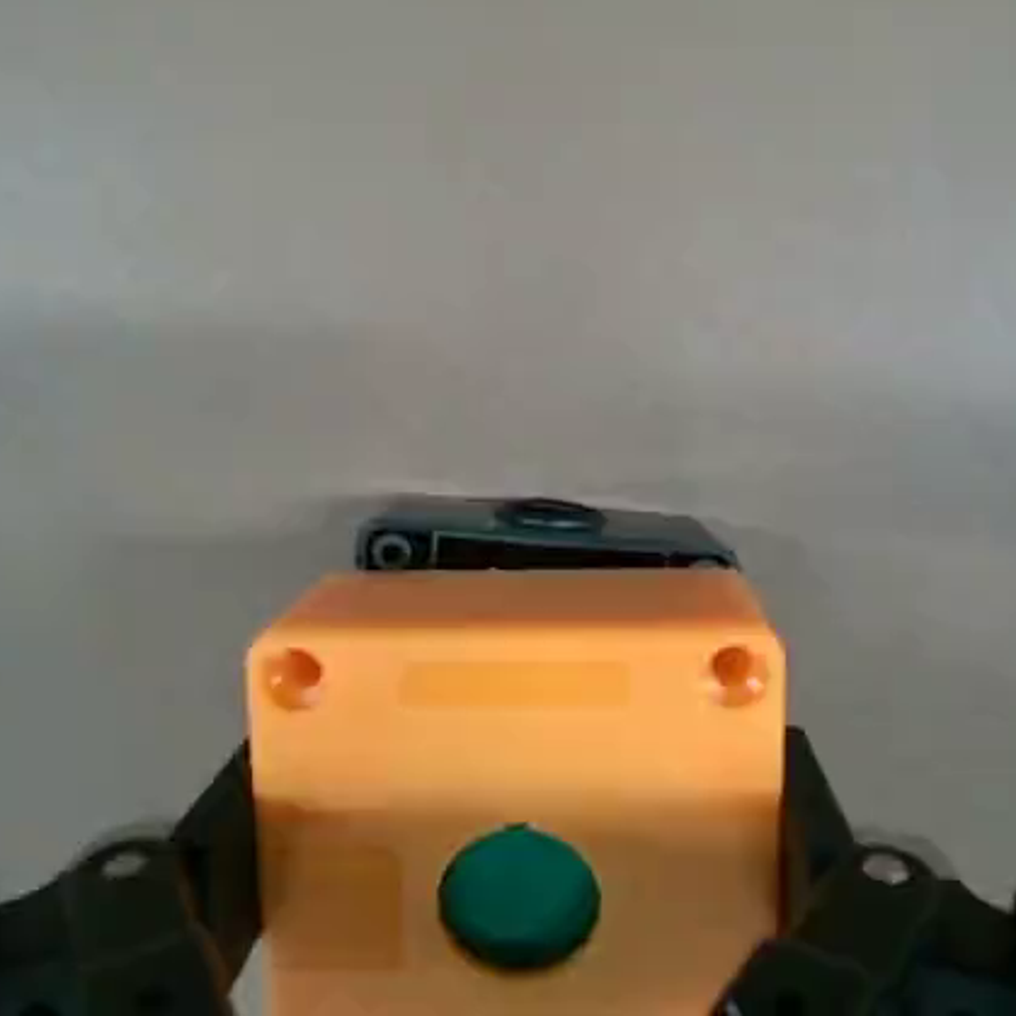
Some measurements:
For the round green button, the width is 19 mm.
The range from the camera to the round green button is 123 mm.
